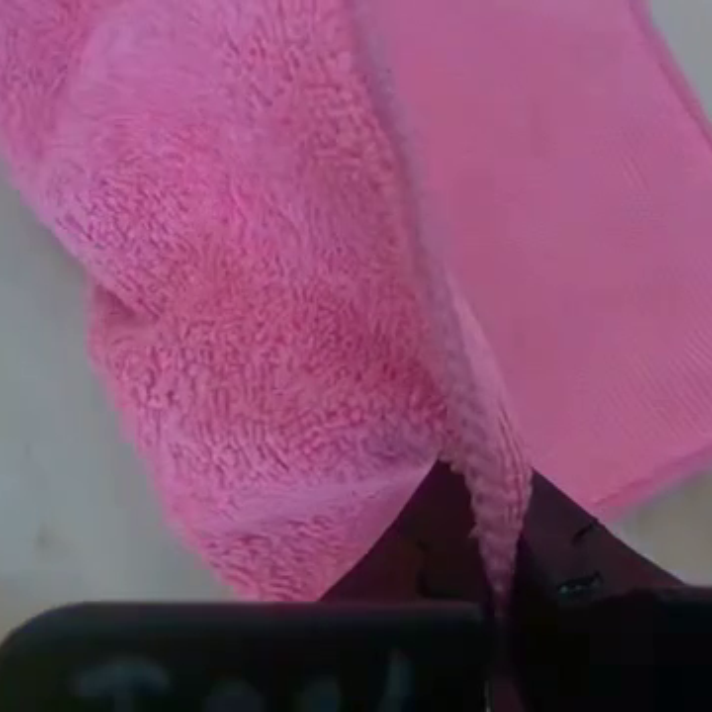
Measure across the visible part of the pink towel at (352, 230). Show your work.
Real size ≈ 17.3 cm
Endpoints: (93, 352), (674, 79)
Size in the image = sqrt((674 - 93)^2 + (352 - 79)^2) = 642 px
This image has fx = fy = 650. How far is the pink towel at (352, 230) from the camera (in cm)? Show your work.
Depth = focal length * real size / size in the image = 650 * 17.3 / 642 = 17.5 cm
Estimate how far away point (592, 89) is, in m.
0.177
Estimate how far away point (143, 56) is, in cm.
16.7
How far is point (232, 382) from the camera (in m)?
0.153
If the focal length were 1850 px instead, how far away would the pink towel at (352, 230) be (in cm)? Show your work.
Depth = focal length * real size / size in the image = 1850 * 17.3 / 642 = 49.9 cm
